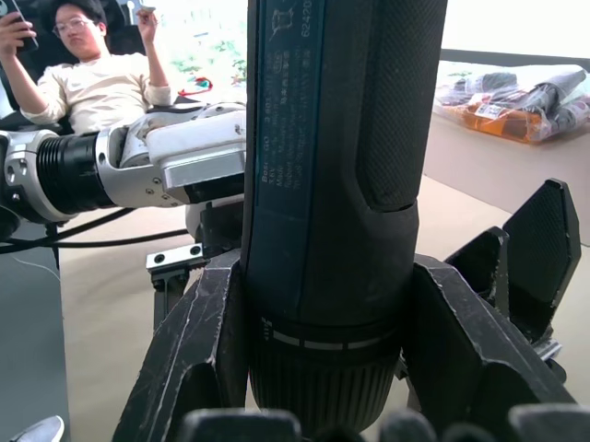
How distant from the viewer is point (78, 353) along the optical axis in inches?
9.68

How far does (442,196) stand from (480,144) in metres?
0.168

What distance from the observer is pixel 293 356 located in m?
0.075

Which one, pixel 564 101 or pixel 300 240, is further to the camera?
pixel 564 101

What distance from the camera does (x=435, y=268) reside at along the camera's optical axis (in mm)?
77

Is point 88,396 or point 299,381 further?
point 88,396

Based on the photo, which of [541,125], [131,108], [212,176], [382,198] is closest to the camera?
[382,198]

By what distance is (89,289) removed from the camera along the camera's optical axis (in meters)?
0.301

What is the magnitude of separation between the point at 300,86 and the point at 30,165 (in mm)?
244

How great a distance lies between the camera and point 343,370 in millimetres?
75

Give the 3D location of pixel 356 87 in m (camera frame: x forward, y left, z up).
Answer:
(0.059, -0.010, 0.021)

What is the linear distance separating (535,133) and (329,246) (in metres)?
0.519

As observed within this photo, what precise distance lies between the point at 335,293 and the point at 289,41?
4.5 cm

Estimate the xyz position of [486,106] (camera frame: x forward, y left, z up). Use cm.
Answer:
(52.6, -27.8, 16.2)

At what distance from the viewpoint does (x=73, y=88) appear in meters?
1.428

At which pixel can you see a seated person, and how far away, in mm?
[101, 78], 1439 mm

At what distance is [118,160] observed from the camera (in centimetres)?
24.7

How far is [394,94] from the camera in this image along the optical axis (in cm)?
6.1
